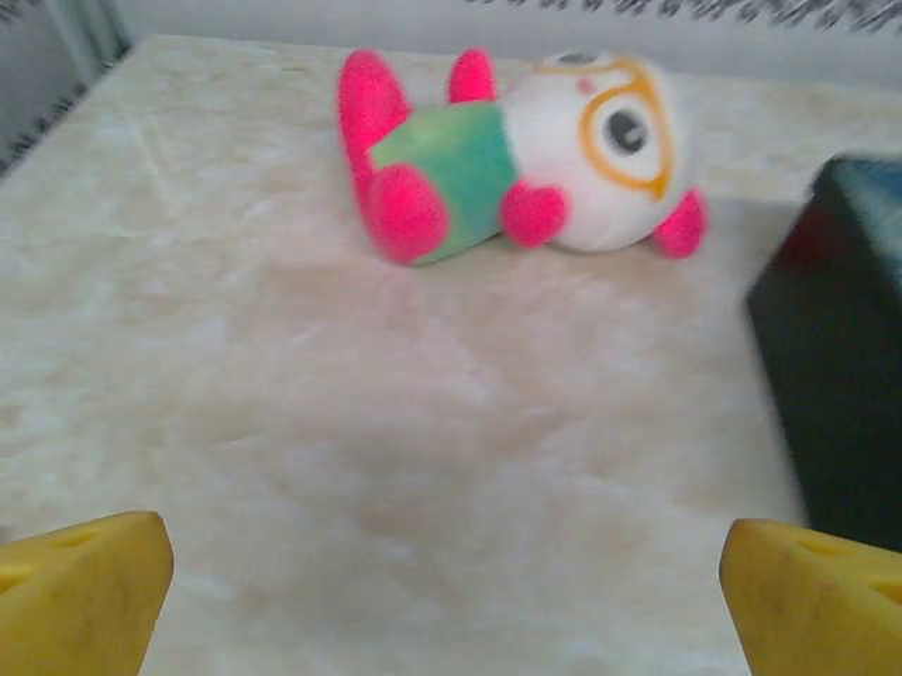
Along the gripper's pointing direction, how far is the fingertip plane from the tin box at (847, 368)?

Approx. 10.9 centimeters

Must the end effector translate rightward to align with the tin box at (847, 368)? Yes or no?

Yes

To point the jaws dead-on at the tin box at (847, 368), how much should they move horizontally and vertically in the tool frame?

Right by 14.7 centimeters, then down by 2.5 centimeters

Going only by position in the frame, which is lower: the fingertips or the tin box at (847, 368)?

The fingertips

